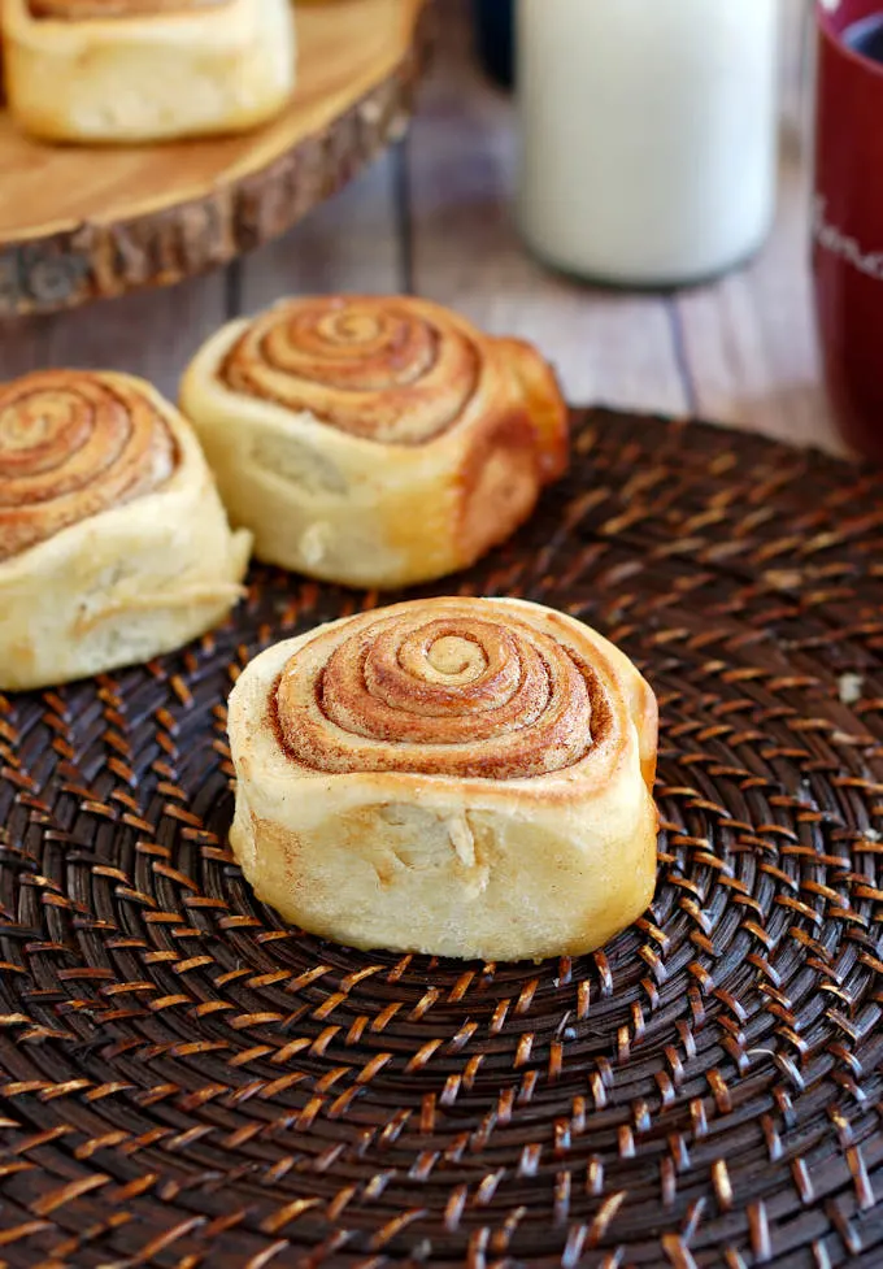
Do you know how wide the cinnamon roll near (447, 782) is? roughly 72 mm
